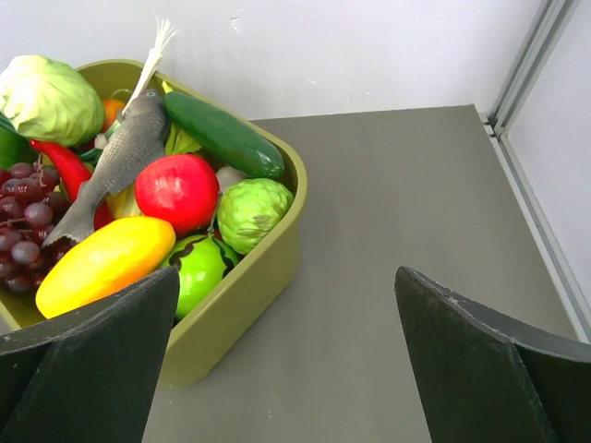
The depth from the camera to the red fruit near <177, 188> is thirty-two centimetres.
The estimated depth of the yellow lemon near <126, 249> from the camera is twenty-eight centimetres.
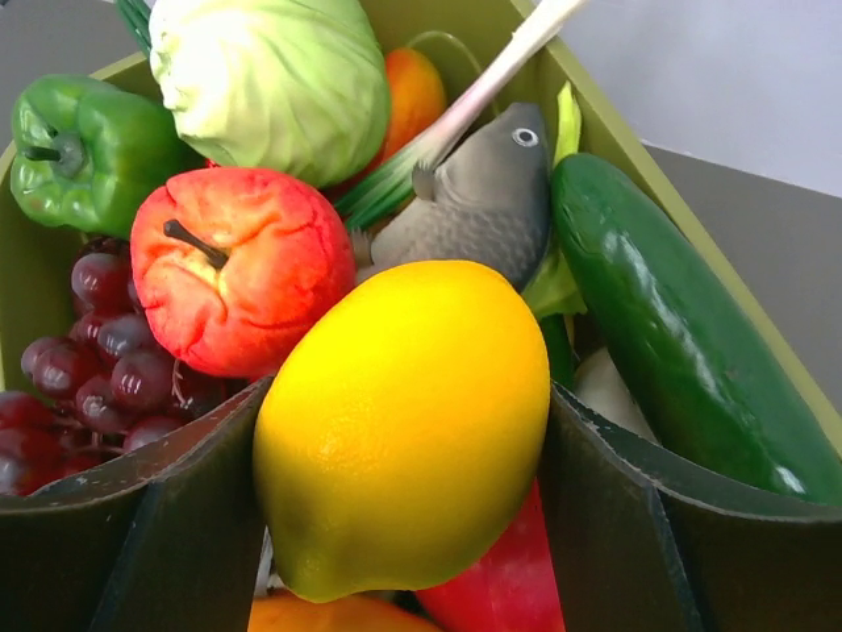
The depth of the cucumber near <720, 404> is fifteen centimetres.
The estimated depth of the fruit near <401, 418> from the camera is ten centimetres.
